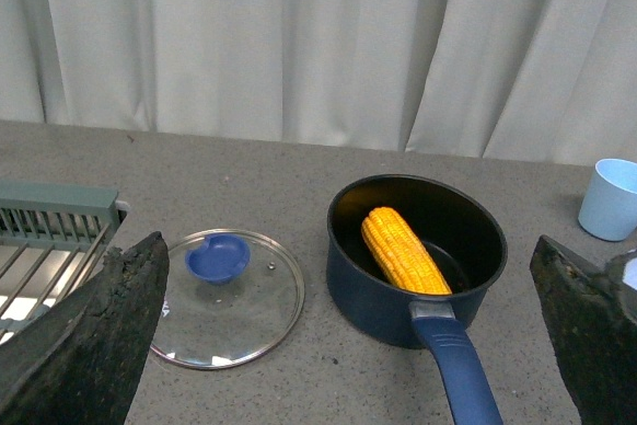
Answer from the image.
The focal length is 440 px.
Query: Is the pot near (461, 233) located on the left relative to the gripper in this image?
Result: no
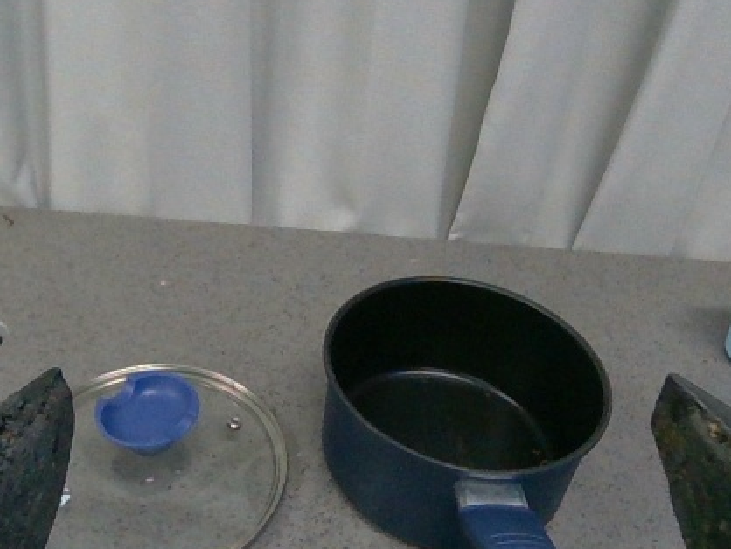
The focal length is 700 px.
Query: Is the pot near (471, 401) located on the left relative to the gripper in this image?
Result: no
